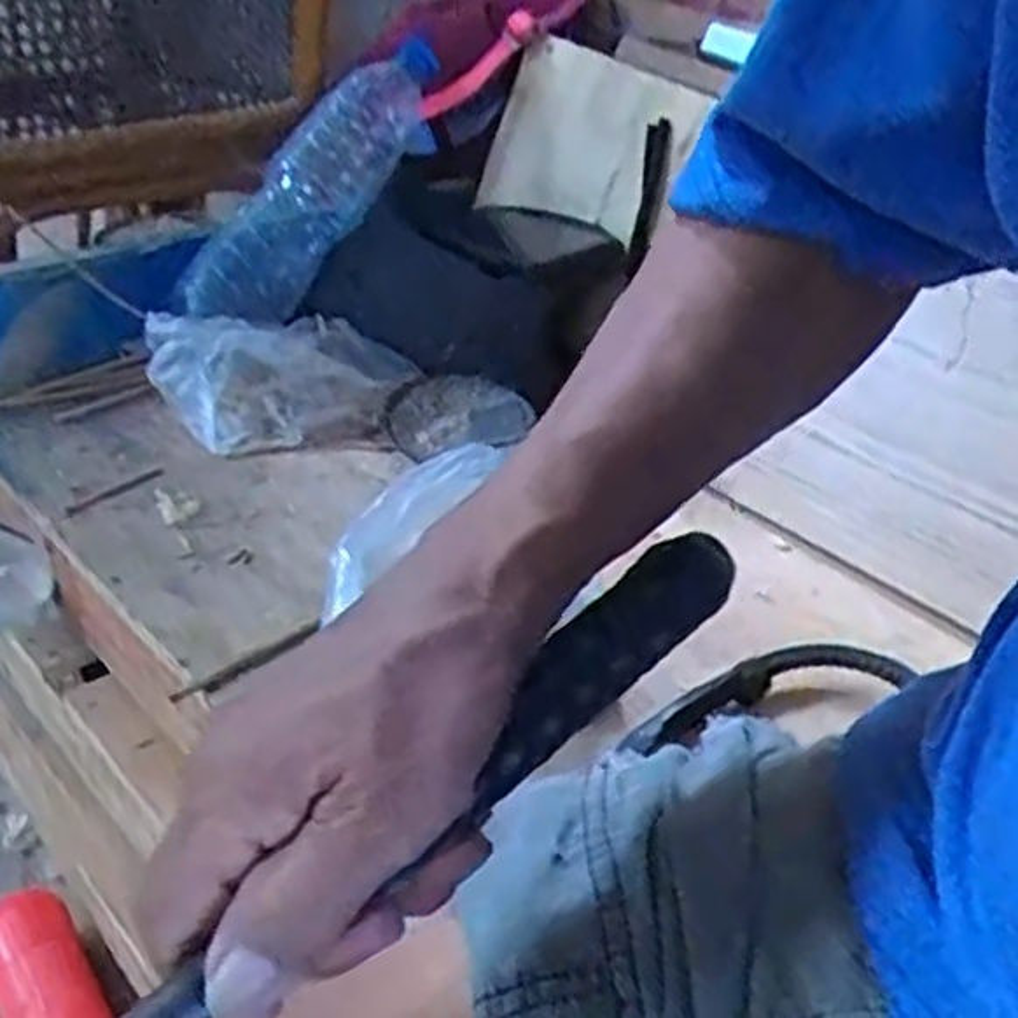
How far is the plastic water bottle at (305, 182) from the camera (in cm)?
79.2
